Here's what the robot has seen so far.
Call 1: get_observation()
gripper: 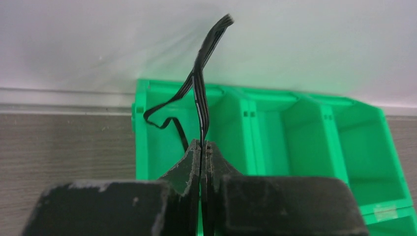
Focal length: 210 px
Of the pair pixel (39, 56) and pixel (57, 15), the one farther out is pixel (39, 56).
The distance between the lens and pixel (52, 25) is 16.4 centimeters.
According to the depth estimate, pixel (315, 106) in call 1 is 28.9 centimeters from the camera.
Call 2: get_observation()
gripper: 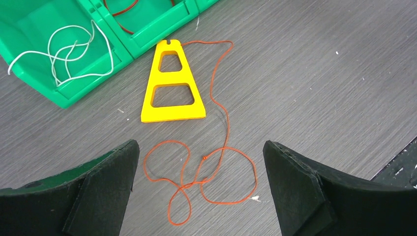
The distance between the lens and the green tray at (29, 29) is 33.0 centimeters.
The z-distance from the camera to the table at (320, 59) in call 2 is 35.6 centimeters.
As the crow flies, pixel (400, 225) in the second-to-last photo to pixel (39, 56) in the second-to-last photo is 48.4 centimeters.
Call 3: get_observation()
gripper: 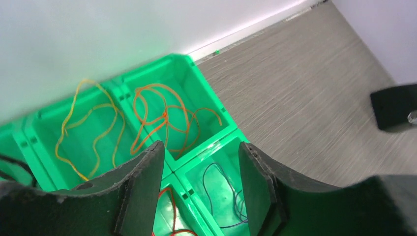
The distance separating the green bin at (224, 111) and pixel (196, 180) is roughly 13.1 centimeters.
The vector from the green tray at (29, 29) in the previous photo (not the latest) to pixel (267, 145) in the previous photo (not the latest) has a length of 40.3 centimeters.
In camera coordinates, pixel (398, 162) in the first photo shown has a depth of 30.5 centimeters.
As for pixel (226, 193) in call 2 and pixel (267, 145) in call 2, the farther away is pixel (226, 193) in call 2.
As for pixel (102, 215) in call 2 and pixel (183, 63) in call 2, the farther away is pixel (183, 63) in call 2.
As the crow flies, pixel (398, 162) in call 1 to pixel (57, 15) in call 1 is 43.8 centimeters.
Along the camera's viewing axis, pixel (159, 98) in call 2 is 33.2 centimeters out.
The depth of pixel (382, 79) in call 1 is 32.4 centimeters.
